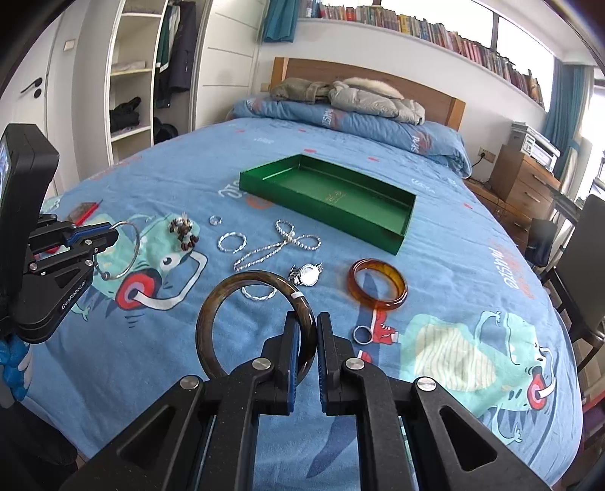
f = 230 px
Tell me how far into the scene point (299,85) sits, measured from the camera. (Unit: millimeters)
1181 mm
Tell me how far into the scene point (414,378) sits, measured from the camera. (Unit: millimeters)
187 mm
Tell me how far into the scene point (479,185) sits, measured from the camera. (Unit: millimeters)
1370 mm
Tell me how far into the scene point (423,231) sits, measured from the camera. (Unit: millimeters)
411 mm
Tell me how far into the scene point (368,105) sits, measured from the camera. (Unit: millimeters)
1119 mm
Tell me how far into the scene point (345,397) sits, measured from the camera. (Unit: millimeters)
62 mm
